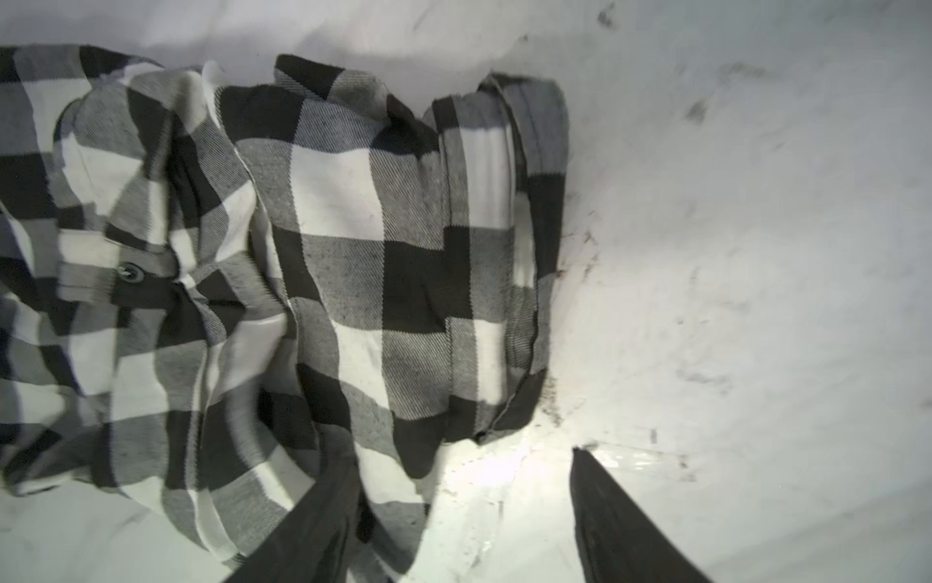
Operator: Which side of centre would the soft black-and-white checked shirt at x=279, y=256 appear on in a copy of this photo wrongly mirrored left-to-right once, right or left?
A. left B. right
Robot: B.
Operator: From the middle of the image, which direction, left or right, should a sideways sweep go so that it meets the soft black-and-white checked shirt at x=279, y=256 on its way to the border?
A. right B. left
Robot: B.
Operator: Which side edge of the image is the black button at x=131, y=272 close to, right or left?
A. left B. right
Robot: A.
